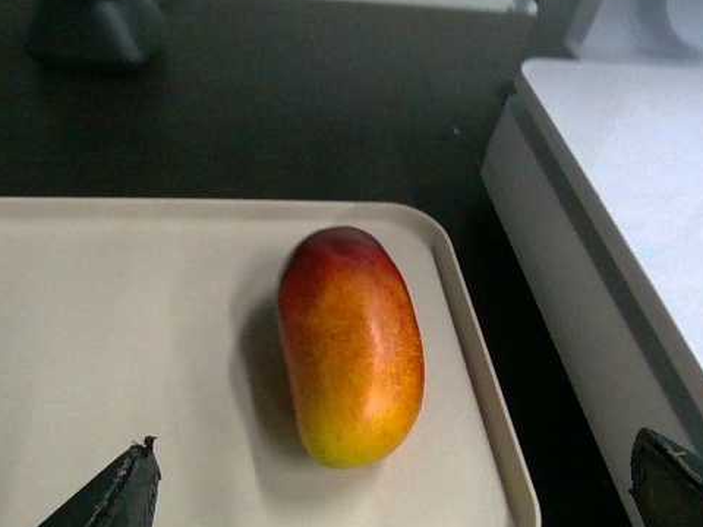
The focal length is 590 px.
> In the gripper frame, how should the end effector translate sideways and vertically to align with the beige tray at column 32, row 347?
left: 15 cm, down: 8 cm
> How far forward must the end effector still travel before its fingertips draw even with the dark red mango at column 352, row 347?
11 cm
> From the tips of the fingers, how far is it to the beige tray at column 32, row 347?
23 cm
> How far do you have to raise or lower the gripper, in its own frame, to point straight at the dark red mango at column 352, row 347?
down: 5 cm
